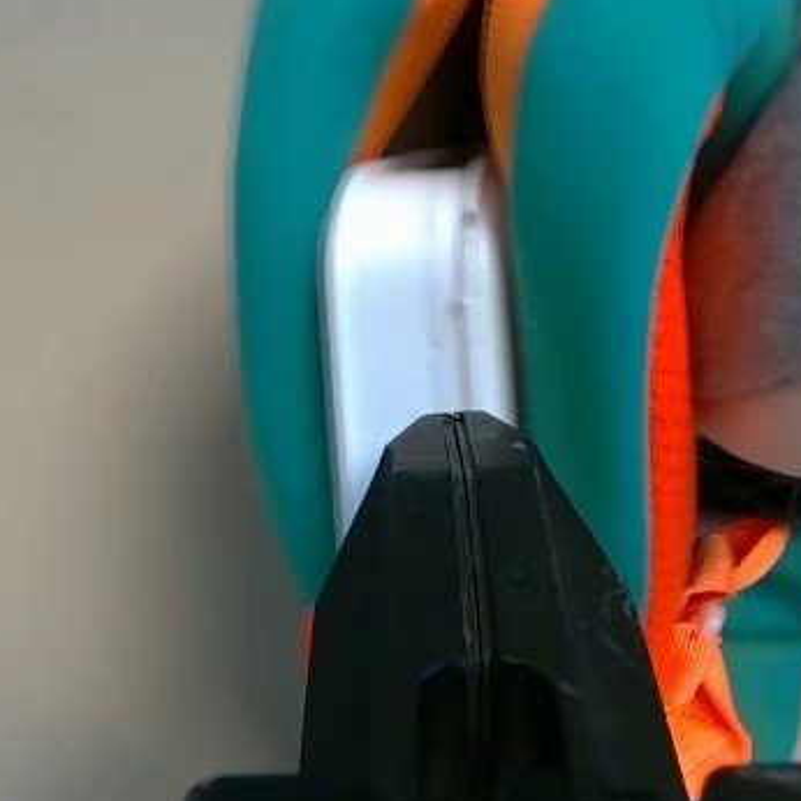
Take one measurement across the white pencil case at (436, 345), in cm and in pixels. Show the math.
True size ≈ 2.9 cm
Endpoints: (324, 353), (511, 340)
Size in the image = √((511 - 324)² + (353 - 340)²) = 187 px
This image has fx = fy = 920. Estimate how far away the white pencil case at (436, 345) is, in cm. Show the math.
Distance from the camera = focal length × true size / size in the image = 920 × 2.9 / 187 = 14.3 cm
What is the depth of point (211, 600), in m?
0.30
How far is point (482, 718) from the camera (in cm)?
7.7
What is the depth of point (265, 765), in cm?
27.1
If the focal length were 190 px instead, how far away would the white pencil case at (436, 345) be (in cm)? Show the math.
Distance from the camera = focal length × true size / size in the image = 190 × 2.9 / 187 = 2.9 cm
